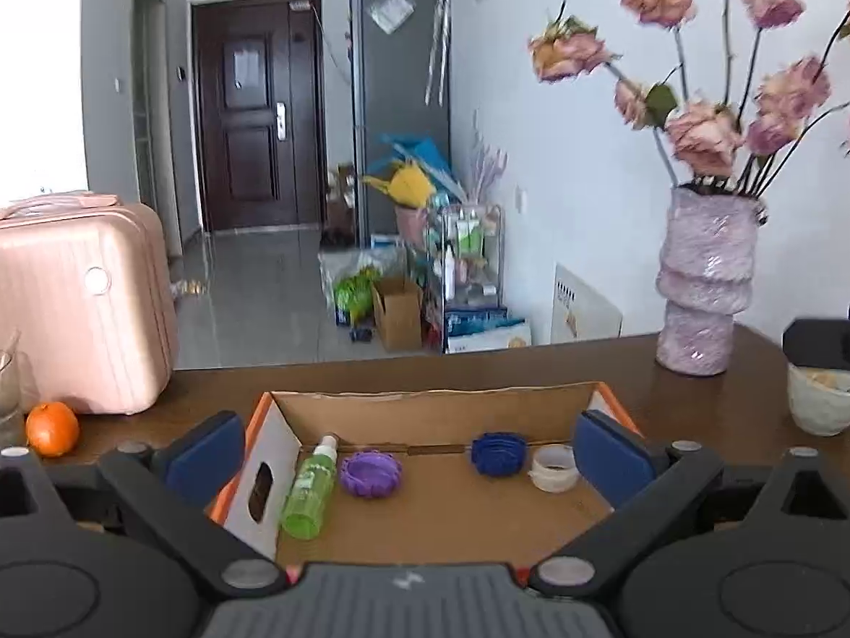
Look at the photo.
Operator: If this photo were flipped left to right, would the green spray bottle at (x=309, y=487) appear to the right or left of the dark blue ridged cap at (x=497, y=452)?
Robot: right
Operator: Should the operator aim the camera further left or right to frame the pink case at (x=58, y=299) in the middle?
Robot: left
